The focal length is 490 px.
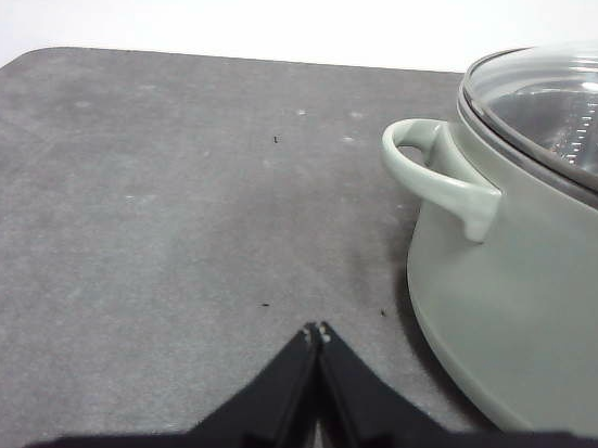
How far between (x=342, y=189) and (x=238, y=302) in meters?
0.167

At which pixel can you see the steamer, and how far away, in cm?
(537, 303), 18.5 cm

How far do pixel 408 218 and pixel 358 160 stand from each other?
0.358ft

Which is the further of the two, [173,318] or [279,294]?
[279,294]

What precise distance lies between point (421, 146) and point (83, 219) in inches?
10.00

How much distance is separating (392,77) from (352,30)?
0.303 feet

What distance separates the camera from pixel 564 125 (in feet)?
1.003

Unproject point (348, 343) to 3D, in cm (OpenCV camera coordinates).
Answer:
(2.9, 6.9, 28.3)

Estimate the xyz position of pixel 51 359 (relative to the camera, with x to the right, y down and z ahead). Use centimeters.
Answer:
(-13.0, 7.1, 26.3)

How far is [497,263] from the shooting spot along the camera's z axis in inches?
7.72

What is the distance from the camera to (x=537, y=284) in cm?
18.3

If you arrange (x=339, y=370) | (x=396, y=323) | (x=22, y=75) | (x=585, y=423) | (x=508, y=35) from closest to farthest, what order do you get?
(x=339, y=370) < (x=585, y=423) < (x=396, y=323) < (x=22, y=75) < (x=508, y=35)

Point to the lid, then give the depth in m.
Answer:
[580,109], 0.306 m

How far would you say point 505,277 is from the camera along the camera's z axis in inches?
7.66

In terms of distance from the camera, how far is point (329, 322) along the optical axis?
0.296m

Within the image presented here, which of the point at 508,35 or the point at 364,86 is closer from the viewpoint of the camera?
the point at 364,86

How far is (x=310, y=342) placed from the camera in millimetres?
116

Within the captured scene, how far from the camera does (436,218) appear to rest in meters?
0.233

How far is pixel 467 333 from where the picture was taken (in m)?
0.222
